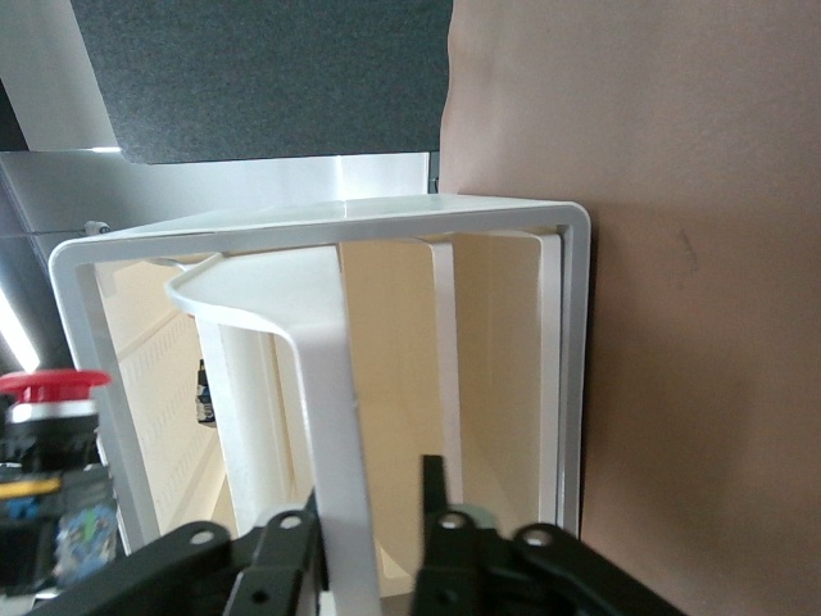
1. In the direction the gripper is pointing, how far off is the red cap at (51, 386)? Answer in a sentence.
In the pointing direction, the distance still to close between the jaws and the red cap at (51, 386) is 0.089 meters.
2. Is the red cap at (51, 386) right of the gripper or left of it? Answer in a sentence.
In the photo, the red cap at (51, 386) is found to the left of the gripper.
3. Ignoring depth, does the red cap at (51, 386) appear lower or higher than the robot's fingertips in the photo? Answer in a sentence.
The red cap at (51, 386) is higher in the photo.
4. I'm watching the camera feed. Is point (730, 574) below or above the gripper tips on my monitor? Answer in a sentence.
In the picture, point (730, 574) is below the gripper tips.
